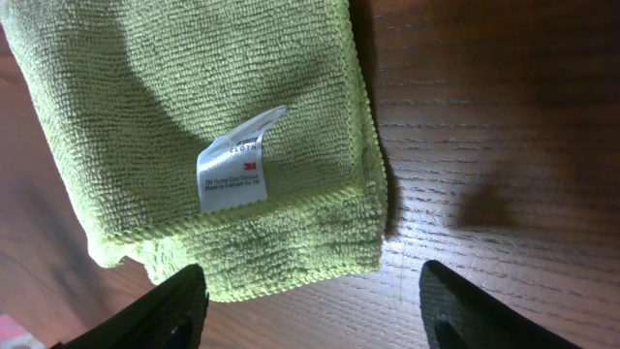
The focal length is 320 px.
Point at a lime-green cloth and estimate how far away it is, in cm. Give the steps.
Location: (151, 72)
Endpoints: (51, 150), (378, 150)
Size in the image = 378 - 51 = 327 px
Actual size ≈ 11.1 cm
Distance = focal length × actual size / size in the image = 320 × 11.1 / 327 = 10.9 cm
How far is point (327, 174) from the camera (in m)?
0.104
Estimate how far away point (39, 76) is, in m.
0.102
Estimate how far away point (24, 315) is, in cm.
56.2
